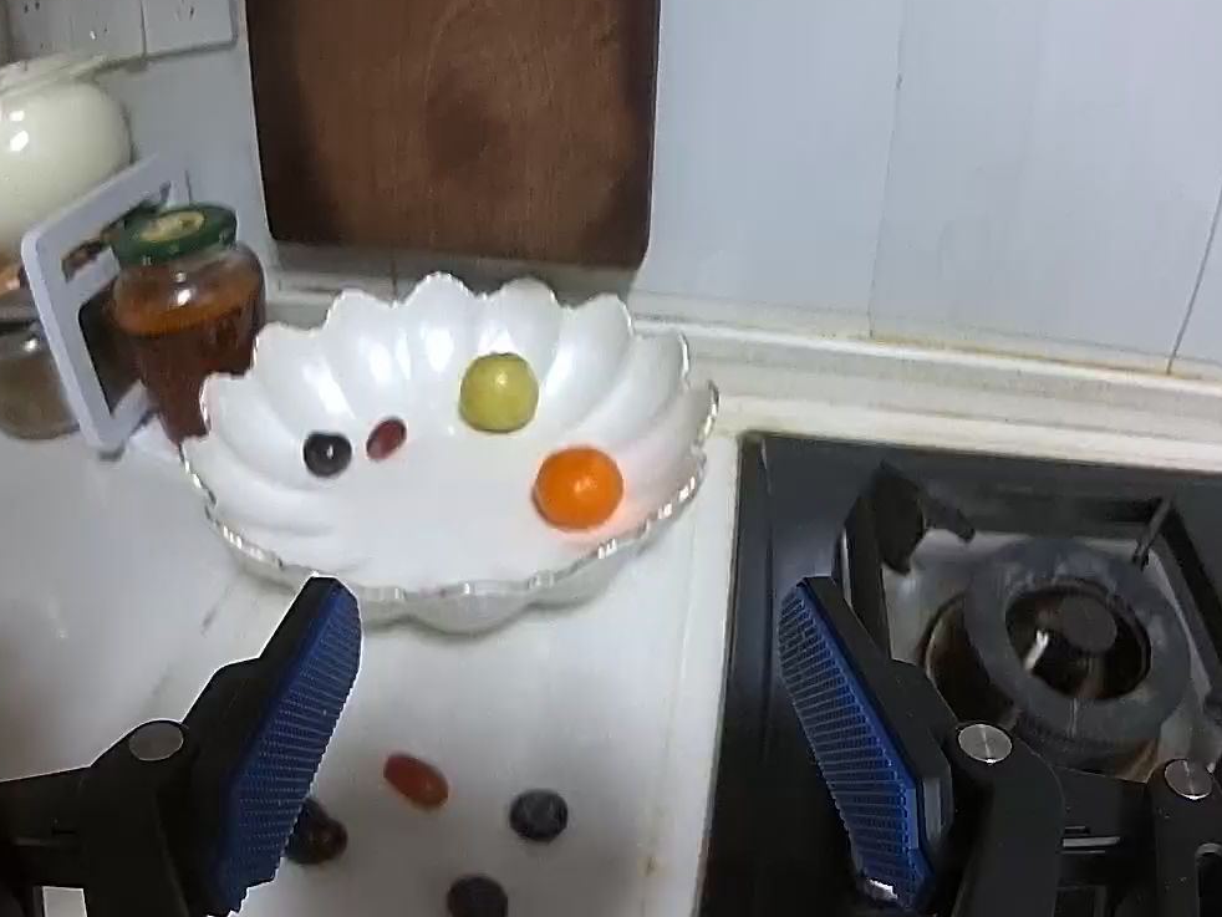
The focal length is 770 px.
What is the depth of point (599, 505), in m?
0.384
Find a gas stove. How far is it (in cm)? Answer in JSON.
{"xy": [1082, 645], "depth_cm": 25.8}
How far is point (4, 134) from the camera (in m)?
0.383
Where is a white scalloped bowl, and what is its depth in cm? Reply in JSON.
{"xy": [285, 421], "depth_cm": 44.6}
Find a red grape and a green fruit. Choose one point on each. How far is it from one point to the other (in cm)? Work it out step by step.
Red grape: at (385, 439), depth: about 44.8 cm
Green fruit: at (497, 392), depth: about 45.4 cm
Offset in the image plane: about 7.3 cm
Depth offset = 45.4 - 44.8 = 0.6 cm
Straight-line distance = sqrt(offset in the image plane^2 + depth offset^2) = sqrt(7.3^2 + 0.6^2) = 7.3 cm
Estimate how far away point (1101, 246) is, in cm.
42.0
